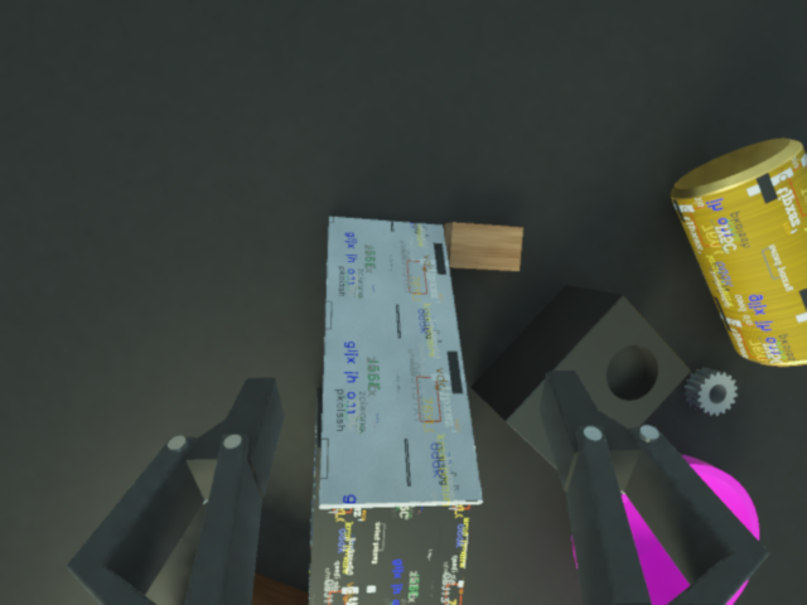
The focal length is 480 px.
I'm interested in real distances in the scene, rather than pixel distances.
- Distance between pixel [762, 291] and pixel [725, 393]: 8.7 cm
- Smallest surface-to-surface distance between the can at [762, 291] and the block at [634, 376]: 5.6 cm
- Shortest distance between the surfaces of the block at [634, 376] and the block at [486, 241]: 3.6 cm
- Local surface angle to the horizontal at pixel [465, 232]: 0 degrees
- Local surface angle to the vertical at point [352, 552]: 90 degrees
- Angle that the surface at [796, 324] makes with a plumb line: 52 degrees
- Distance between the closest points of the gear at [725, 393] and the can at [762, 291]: 1.6 cm
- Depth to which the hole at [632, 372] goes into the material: 1.1 cm
